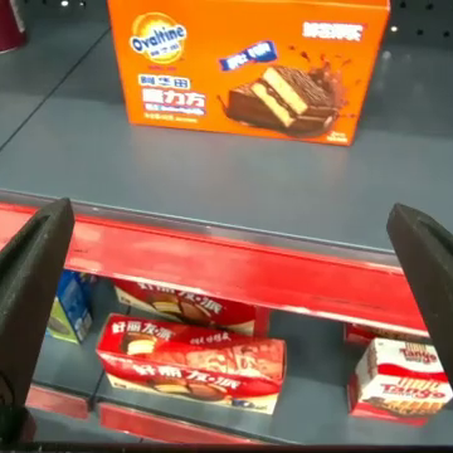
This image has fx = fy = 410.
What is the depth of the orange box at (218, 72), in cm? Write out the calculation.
Physical span ≈ 17.6 cm
Endpoints: (121, 72), (371, 72)
Apparent span = 371 - 121 = 250 px
Distance = focal length · physical span / apparent span = 410 · 17.6 / 250 = 28.9 cm
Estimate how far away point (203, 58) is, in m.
0.286
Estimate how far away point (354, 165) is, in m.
0.303
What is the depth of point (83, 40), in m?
0.448
